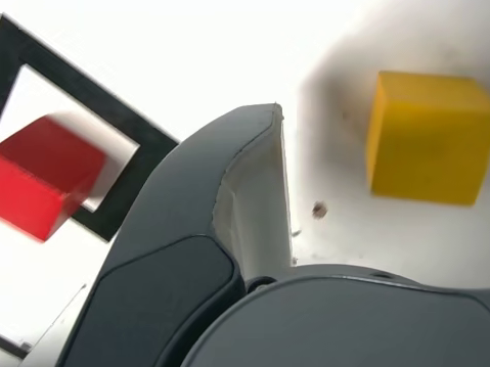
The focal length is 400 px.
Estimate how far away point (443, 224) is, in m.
0.205
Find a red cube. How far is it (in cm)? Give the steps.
Location: (37, 177)
Edge pixels: (10, 223), (65, 128)
Size in pixels = √((65 − 10)² + (223 − 128)²) = 110 px
Physical size ≈ 5.4 cm
Depth = focal length × physical size / size in pixels = 400 × 5.4 / 110 = 19.6 cm
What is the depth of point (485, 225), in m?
0.201
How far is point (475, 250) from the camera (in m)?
0.209
